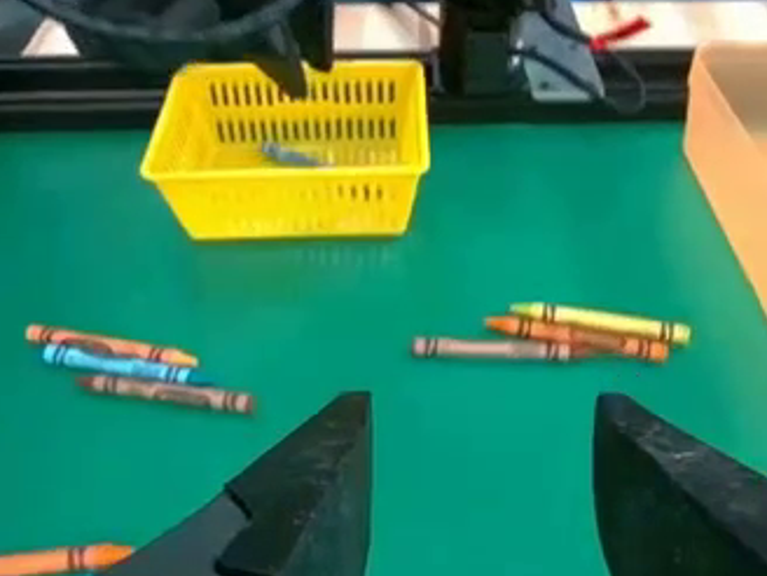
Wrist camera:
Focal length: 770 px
Prompt: In a horizontally flipped copy of this photo, is the orange crayon seen at (651, 350) to the left or right of the blue crayon seen at (64, 357)?
Response: left

Prompt: Which appears later when sweeping across the photo from left to right, the orange crayon seen at (651, 350) or the blue crayon seen at (64, 357)?
Response: the orange crayon

